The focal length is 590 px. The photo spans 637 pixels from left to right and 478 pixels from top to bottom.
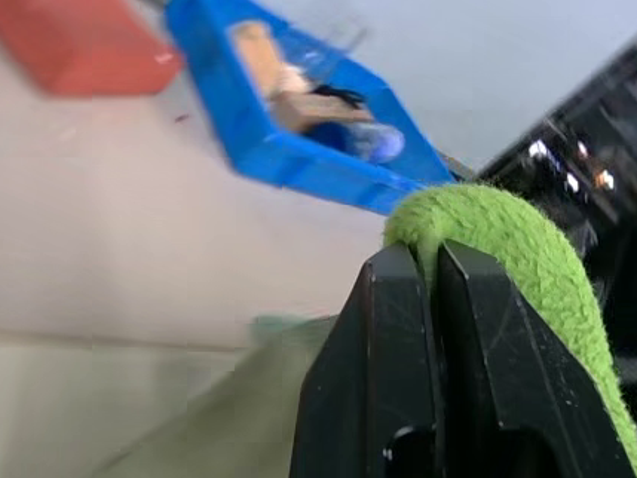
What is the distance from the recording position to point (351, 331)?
0.07m

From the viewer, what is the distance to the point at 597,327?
0.11 metres

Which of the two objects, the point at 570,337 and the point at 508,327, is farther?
the point at 570,337

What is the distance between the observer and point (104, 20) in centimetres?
41.9

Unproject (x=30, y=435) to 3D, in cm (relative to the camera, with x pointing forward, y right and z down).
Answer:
(24.6, -11.4, 7.9)

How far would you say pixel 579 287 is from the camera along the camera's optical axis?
0.11m

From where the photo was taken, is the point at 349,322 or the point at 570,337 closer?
the point at 349,322

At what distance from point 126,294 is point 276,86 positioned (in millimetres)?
293

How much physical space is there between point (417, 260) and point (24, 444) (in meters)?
0.21

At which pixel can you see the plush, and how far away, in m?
(527, 260), 0.105 m

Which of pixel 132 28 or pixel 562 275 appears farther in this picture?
pixel 132 28

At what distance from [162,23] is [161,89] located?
128mm

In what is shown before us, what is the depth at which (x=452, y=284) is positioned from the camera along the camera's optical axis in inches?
3.27

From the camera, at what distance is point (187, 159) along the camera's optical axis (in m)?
0.46

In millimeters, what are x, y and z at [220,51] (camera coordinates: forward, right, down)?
(497, -81, -156)

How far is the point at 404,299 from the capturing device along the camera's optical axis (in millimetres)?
74

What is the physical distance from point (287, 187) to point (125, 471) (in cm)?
33.2

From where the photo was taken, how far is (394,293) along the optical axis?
76mm
